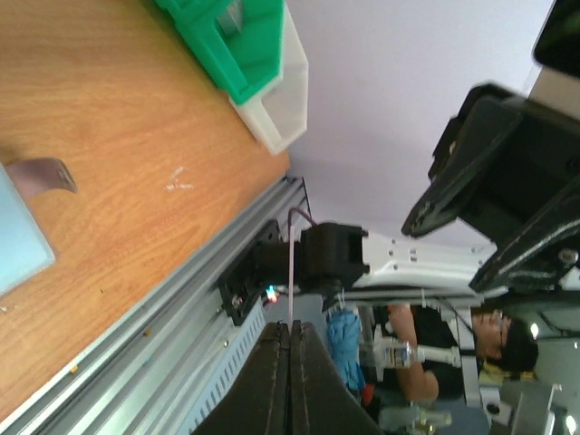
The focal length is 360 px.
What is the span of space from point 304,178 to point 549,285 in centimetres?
62.7

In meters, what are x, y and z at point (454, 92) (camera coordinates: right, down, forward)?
(0.299, -0.218, 0.629)

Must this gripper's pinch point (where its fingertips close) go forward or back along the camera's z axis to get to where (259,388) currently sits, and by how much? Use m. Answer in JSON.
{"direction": "back", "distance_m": 0.034}

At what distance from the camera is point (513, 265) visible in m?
0.123

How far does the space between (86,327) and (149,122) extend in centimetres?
18.4

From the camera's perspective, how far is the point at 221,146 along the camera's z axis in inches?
17.74

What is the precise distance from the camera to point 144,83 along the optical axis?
0.325 metres

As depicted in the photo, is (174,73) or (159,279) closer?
(159,279)

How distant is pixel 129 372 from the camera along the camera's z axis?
0.908ft

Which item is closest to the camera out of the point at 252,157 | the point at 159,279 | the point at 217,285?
the point at 159,279

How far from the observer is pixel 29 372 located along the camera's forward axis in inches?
8.18

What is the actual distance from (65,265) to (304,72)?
46.5 cm

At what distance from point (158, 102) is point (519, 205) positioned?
0.310 metres

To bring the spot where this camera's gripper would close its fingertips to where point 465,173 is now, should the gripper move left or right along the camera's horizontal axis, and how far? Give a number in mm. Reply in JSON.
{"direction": "right", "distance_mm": 75}

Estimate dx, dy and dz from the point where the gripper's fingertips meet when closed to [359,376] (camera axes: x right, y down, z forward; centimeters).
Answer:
(16.5, 33.6, 71.3)

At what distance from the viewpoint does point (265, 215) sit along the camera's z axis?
1.849 ft

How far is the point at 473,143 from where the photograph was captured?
0.502 feet

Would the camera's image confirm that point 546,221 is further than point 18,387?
No

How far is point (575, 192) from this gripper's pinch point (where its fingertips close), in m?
0.119

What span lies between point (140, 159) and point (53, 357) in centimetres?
16.6

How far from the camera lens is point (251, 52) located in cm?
46.5

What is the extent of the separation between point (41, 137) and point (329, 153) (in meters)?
0.567

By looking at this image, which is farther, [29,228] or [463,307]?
[463,307]

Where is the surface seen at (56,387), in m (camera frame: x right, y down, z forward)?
(-0.151, 0.113, 0.231)

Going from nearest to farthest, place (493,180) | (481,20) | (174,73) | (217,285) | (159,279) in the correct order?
1. (493,180)
2. (159,279)
3. (174,73)
4. (217,285)
5. (481,20)

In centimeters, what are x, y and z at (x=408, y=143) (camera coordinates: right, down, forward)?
(23.5, -13.8, 68.6)

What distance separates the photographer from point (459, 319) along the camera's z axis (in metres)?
0.764
